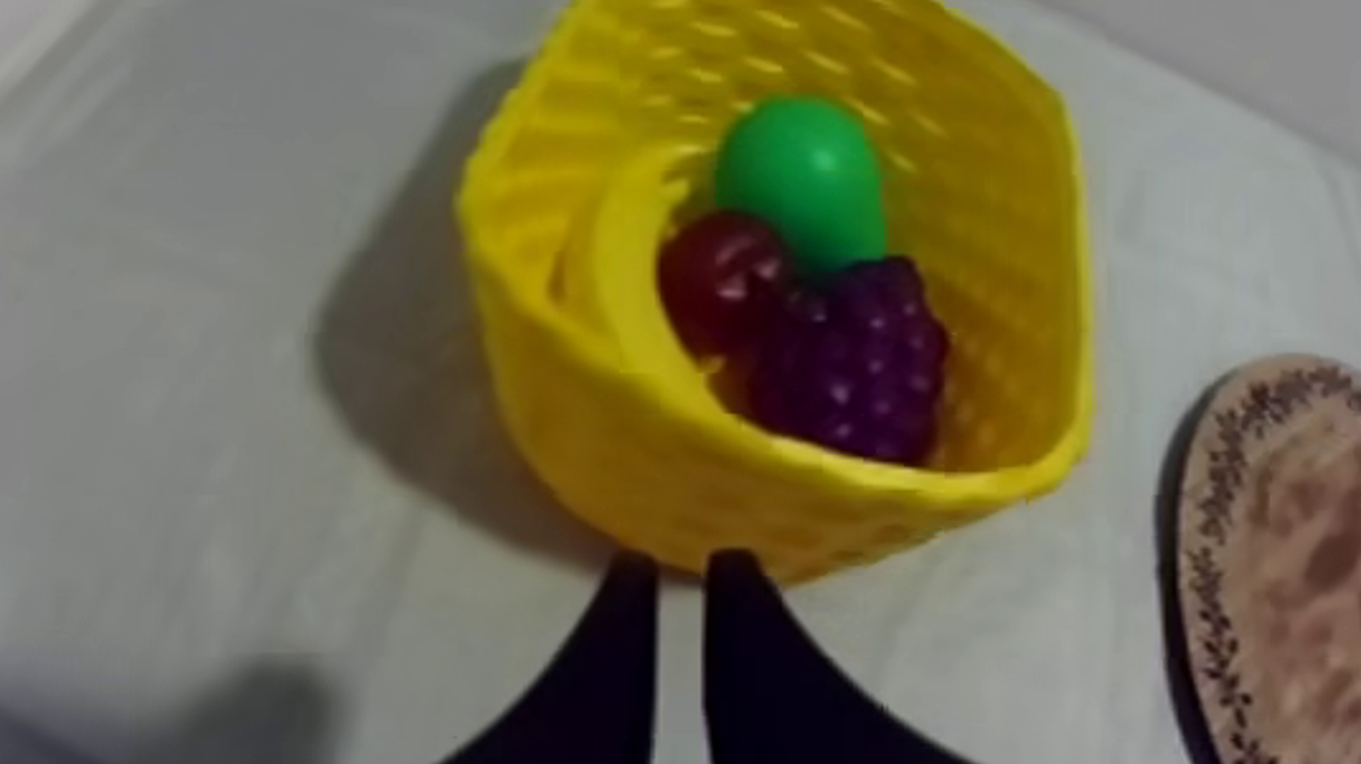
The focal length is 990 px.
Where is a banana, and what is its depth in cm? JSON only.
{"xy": [618, 265], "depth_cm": 35.3}
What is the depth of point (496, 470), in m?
0.301
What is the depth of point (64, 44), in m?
0.384
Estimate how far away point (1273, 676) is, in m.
0.298
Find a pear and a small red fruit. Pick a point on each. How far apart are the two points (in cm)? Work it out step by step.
Pear: at (806, 176), depth ≈ 36.3 cm
Small red fruit: at (724, 277), depth ≈ 34.5 cm
Gap in the image plane ≈ 5.1 cm
Depth gap = 36.3 − 34.5 = 1.8 cm
Distance = √(gap in the image plane² + depth gap²) = √(5.1² + 1.8²) = 5.4 cm
